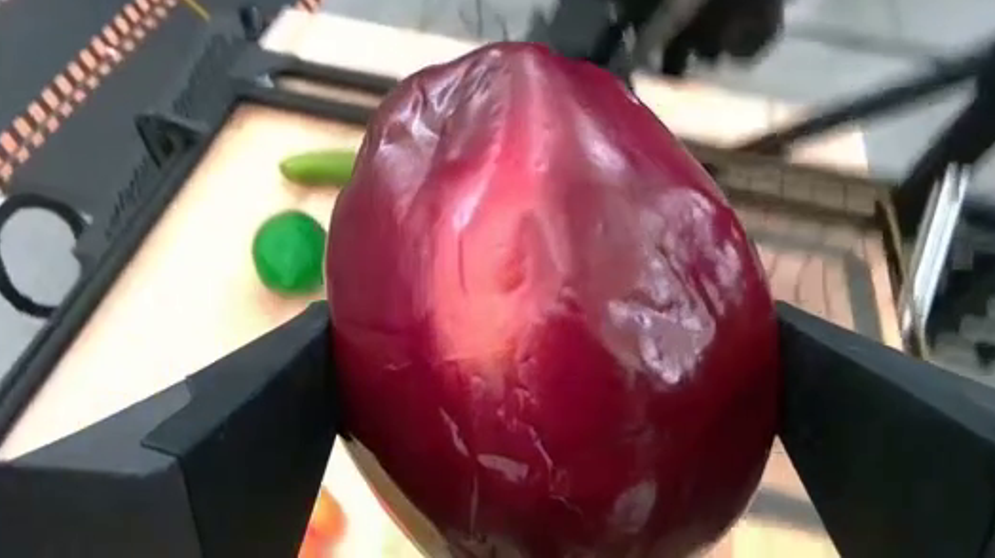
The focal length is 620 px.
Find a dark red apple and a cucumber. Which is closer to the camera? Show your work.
Dark red apple: at (553, 310), depth: about 7.5 cm
Cucumber: at (321, 167), depth: about 62.1 cm
Comparison: 7.5 < 62.1
Closer to the camera: dark red apple
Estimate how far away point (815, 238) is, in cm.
63.9
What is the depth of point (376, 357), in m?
0.08
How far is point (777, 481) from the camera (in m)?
0.49
